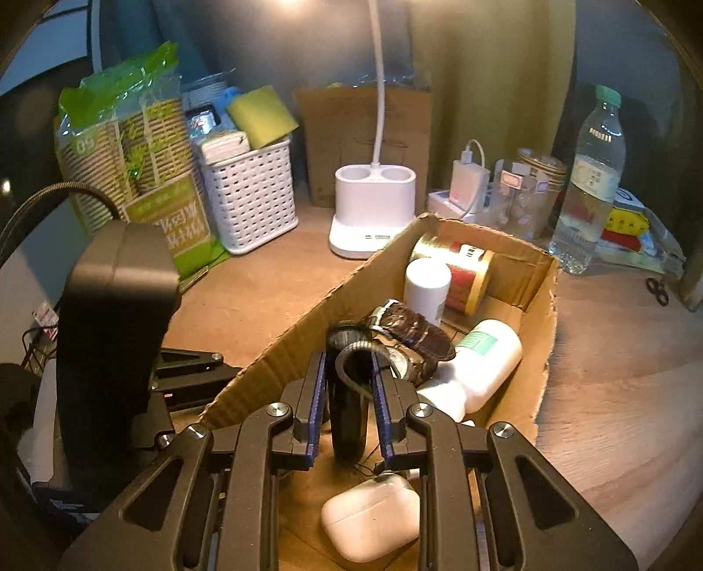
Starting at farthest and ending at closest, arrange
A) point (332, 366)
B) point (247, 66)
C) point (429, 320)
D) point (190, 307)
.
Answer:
point (247, 66), point (190, 307), point (429, 320), point (332, 366)

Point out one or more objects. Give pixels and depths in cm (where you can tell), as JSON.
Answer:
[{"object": "white jar", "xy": [426, 286], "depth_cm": 16.7}, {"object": "black flashlight", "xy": [348, 395], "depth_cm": 11.3}, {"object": "cardboard box", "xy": [543, 352], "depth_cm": 12.2}, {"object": "brown-strapped watch", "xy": [415, 336], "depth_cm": 14.0}, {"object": "white bottle", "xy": [483, 365], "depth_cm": 14.2}, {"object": "white earbud case", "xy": [371, 523]}]

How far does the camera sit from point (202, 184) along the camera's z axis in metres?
0.251

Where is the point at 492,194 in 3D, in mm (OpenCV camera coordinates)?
(164, -105, 262)

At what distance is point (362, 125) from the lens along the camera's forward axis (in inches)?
10.89

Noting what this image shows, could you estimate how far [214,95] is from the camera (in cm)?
32.1

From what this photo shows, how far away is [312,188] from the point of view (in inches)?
14.22

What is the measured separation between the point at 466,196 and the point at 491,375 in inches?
9.27

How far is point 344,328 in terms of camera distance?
0.385ft

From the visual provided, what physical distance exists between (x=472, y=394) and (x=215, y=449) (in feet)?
0.438

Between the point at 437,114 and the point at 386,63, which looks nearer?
the point at 386,63

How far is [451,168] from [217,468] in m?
0.454

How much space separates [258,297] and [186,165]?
155 millimetres

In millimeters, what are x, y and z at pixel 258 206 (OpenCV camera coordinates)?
(-100, -91, 283)

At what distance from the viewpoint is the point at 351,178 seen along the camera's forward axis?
0.302 m

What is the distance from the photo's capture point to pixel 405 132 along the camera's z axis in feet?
0.896

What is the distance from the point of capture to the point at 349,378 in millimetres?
109

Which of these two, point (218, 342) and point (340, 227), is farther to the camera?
point (340, 227)
